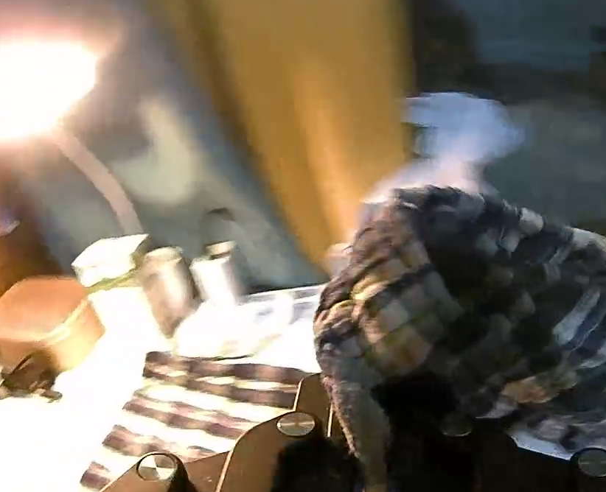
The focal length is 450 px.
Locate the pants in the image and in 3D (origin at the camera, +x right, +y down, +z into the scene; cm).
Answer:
[495, 316], at (4.2, 1.6, 9.4)

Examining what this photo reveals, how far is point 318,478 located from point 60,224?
1.711ft

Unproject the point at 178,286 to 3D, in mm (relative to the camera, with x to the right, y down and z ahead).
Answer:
(-139, 46, 491)

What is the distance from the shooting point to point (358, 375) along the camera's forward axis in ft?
0.276

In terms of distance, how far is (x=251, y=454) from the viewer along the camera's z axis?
0.253ft

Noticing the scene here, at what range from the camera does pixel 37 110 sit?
1.075ft

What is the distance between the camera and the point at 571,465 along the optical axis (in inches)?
2.52

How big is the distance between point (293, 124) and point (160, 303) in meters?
0.237

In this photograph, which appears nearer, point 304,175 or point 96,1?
point 96,1

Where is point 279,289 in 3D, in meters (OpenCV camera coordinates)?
(-0.025, 0.045, 0.466)

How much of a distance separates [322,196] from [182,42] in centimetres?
17.7

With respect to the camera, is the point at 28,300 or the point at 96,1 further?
the point at 28,300

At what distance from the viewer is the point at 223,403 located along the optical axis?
36.2 centimetres

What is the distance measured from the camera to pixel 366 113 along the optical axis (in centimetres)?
33.0

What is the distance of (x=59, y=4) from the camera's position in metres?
0.295

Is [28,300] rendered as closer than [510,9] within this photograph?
No

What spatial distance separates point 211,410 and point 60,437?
16.7 cm

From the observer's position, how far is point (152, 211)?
0.439 meters
